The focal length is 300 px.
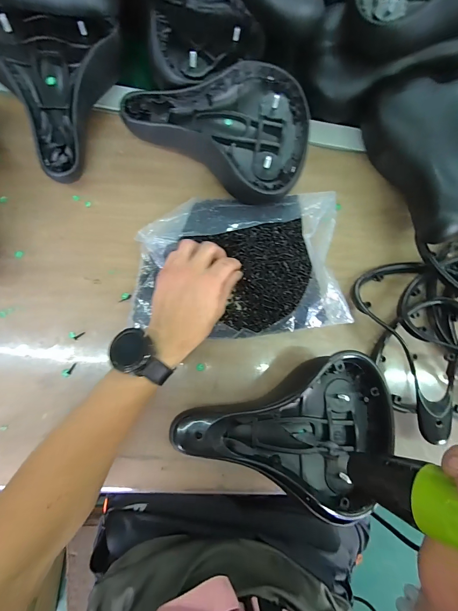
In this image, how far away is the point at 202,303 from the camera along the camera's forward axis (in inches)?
12.98

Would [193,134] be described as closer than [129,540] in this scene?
Yes

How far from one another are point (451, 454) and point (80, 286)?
409 mm

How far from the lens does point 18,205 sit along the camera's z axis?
40.2 centimetres

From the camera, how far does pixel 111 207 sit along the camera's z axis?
426 millimetres

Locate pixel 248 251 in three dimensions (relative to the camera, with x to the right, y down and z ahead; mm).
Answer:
(27, -73, 410)

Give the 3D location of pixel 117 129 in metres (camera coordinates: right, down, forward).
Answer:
(-0.162, -0.255, 0.438)

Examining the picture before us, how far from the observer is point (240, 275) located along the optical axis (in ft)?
1.230

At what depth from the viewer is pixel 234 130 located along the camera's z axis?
40.1 cm

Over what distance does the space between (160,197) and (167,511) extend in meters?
0.471

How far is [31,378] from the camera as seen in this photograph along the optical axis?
368 millimetres

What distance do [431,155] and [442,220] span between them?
3.28 inches

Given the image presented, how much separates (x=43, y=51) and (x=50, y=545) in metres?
0.548

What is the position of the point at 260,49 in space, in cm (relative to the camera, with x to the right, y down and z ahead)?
(4.6, -37.2, 43.8)

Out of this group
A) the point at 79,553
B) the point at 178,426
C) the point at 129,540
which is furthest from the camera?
the point at 79,553

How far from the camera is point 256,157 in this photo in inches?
16.00

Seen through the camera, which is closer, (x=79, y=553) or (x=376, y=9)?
(x=376, y=9)

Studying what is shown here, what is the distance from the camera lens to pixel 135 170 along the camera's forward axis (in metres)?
0.442

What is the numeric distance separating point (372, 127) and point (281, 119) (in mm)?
137

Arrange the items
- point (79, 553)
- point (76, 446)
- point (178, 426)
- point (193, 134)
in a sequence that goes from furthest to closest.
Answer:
1. point (79, 553)
2. point (193, 134)
3. point (178, 426)
4. point (76, 446)

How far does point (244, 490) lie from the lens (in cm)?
37.6

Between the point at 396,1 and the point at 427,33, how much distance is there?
5.5 centimetres

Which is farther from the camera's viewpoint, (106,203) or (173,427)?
(106,203)
